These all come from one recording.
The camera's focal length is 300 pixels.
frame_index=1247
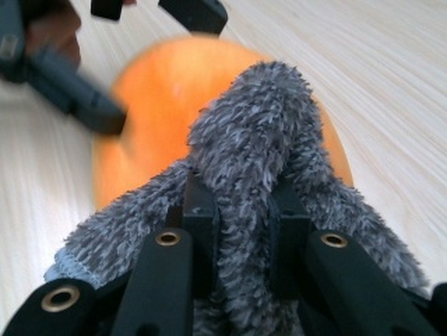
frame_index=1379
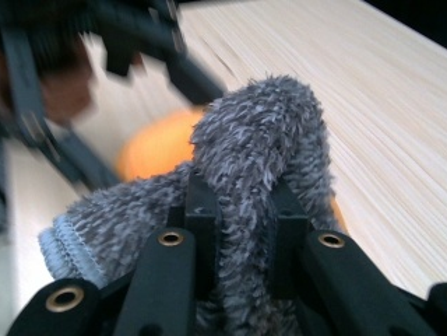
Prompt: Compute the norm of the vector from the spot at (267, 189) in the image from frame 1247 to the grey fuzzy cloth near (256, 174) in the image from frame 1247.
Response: 0.5 cm

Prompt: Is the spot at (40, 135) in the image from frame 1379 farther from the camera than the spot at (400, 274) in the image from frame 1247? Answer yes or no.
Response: yes

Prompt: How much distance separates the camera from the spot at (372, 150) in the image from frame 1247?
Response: 23.6 cm

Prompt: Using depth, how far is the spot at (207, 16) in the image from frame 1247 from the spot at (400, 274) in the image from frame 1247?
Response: 15.6 cm

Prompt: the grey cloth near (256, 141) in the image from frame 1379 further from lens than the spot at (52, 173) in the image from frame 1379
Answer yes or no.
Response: no

